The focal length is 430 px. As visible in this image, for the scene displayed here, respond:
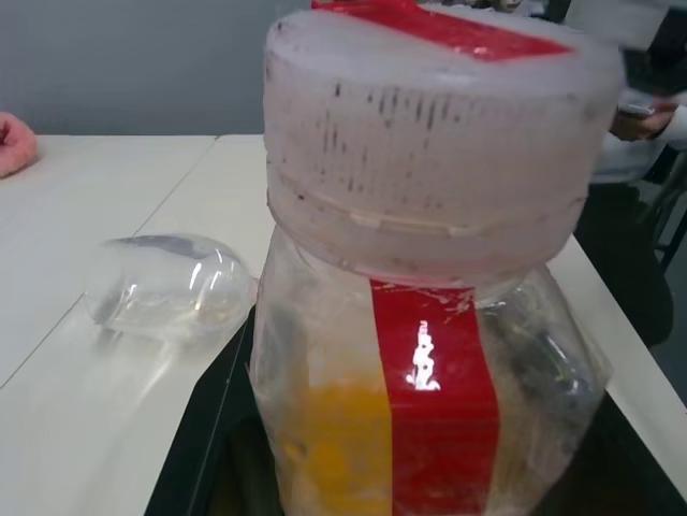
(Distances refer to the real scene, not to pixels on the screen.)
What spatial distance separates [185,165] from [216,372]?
53.4 centimetres

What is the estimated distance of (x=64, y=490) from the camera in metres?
0.209

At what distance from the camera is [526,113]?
0.232 feet

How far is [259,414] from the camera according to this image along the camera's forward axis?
6.2 centimetres

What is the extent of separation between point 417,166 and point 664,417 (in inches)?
10.02

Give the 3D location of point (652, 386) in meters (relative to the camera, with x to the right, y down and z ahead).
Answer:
(0.184, 0.077, 0.249)

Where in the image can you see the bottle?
[428, 324]

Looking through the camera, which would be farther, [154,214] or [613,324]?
[154,214]

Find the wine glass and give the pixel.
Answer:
[167,288]

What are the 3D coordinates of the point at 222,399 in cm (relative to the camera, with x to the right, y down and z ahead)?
(-1.8, 2.1, 6.3)

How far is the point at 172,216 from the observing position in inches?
17.18

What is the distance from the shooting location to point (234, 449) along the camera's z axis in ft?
0.197

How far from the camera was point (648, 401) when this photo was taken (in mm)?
241

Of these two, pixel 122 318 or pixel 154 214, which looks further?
pixel 154 214

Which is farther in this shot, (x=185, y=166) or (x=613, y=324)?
(x=185, y=166)

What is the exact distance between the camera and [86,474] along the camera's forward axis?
216mm

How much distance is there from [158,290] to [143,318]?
0.023 metres

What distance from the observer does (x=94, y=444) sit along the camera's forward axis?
22.9 centimetres

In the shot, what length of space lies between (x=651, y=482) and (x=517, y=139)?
0.054 metres
